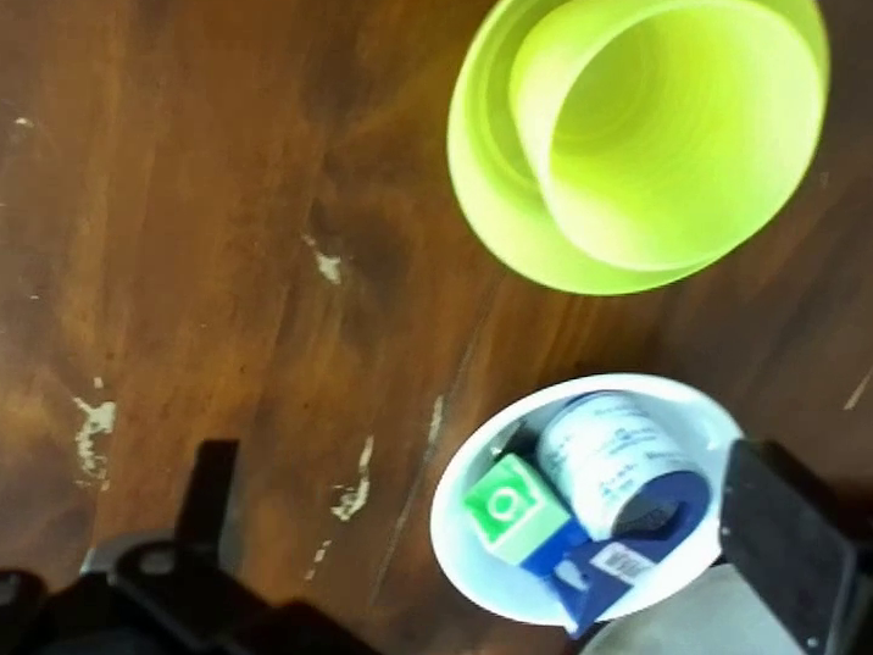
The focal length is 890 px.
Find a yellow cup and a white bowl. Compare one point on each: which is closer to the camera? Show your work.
Yellow cup: at (666, 79), depth ≈ 31.4 cm
White bowl: at (491, 583), depth ≈ 39.6 cm
Comparison: 31.4 < 39.6
Closer: yellow cup
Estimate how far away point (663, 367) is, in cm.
39.1
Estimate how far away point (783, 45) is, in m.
0.266
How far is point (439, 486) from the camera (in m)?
0.417
